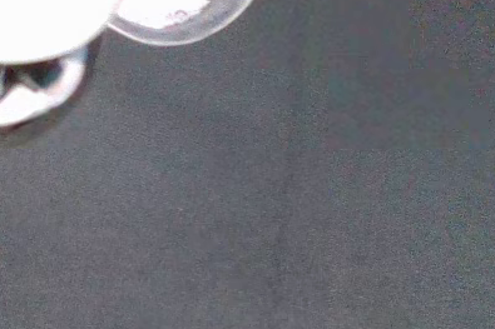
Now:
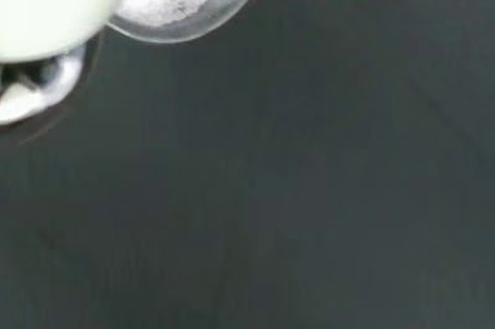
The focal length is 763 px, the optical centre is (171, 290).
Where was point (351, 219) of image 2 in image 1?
out of view
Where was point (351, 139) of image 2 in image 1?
[474, 90]
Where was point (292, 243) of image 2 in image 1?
[400, 299]
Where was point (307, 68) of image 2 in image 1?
[365, 12]
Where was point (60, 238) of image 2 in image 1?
out of view
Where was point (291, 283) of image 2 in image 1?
out of view
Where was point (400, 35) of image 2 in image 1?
out of view
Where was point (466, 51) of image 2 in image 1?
out of view
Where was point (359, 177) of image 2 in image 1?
out of view
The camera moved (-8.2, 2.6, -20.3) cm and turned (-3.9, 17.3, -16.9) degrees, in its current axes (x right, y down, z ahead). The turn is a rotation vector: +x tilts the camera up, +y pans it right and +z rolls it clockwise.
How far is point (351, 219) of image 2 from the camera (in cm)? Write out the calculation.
In image 1: out of view, so can't triangulate
Estimated depth ≈ 54.5 cm
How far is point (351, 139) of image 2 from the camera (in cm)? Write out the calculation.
In image 1: (474, 90)
Lens distortion: small
With the camera's turn undone = (474, 90) rotated by (3.9, -17.3, 16.9) degrees = (283, 111)
Parallax in x = 283 - 351 = -68 px
Pixels from centre = 283 - 171 = 112 px
Depth = (focal length · move right - pixels from centre · move ahead) / parallax = (763 · (-8.2) - 112 · (-20.3)) / (-68) = (-6256.6 - (-2273.6)) / (-68) = -3983 / (-68) = 58.6 cm
